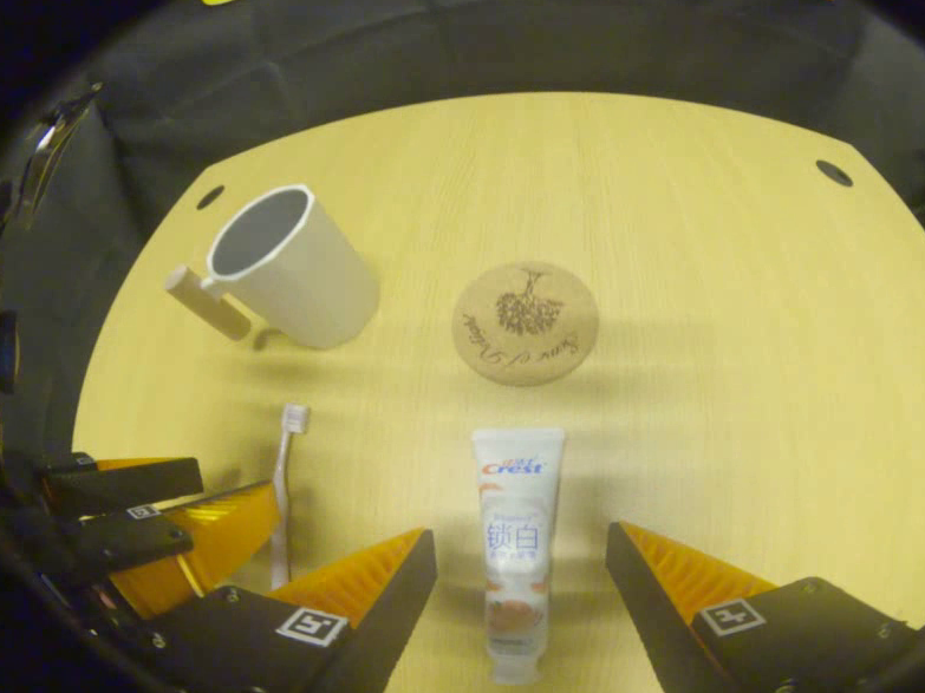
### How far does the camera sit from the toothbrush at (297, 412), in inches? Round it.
Its depth is about 8 in.

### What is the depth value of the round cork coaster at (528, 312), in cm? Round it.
Close to 23 cm.

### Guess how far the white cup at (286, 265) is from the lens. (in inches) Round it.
Maybe 6 in.

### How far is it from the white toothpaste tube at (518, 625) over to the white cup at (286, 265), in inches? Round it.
roughly 9 in

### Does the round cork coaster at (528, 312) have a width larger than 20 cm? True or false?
False.

